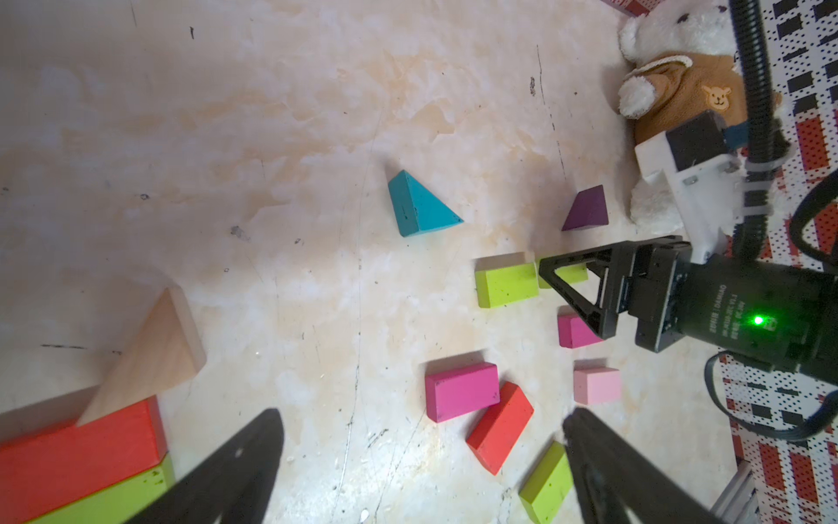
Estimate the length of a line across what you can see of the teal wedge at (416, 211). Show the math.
Physical size ≈ 3.6 cm
Edge pixels: (399, 232), (432, 194)
Size in the image = √((432 - 399)² + (232 - 194)²) = 50 px
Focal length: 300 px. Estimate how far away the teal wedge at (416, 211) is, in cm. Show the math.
Depth = focal length · physical size / size in the image = 300 · 3.6 / 50 = 21.6 cm
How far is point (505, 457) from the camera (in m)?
0.24
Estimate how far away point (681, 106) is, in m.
0.37
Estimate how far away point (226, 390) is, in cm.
16.4
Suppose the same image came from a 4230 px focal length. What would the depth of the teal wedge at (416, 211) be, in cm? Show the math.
Depth = focal length · physical size / size in the image = 4230 · 3.6 / 50 = 304.6 cm
